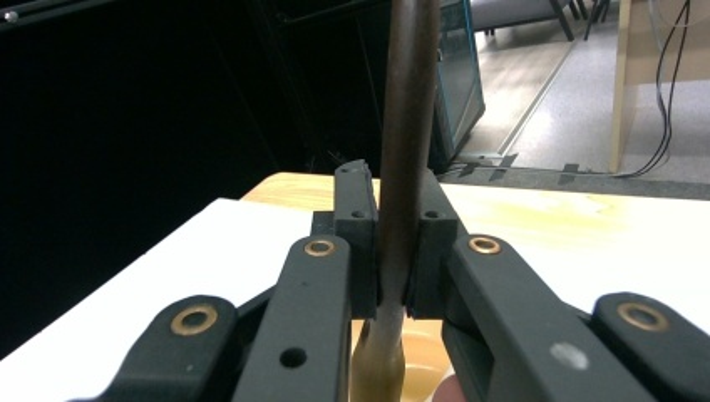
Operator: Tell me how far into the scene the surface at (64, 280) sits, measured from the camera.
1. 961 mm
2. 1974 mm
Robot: 1. 961 mm
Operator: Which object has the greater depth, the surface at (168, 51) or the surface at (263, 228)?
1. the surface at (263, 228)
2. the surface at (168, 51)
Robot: 2. the surface at (168, 51)
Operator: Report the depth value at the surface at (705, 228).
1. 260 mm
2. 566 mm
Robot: 1. 260 mm
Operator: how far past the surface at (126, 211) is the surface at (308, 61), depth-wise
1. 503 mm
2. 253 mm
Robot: 2. 253 mm
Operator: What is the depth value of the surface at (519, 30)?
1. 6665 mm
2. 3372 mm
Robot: 2. 3372 mm
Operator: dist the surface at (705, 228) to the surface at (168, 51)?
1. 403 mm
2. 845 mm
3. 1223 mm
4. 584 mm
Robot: 3. 1223 mm
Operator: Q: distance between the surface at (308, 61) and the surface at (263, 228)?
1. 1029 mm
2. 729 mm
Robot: 1. 1029 mm
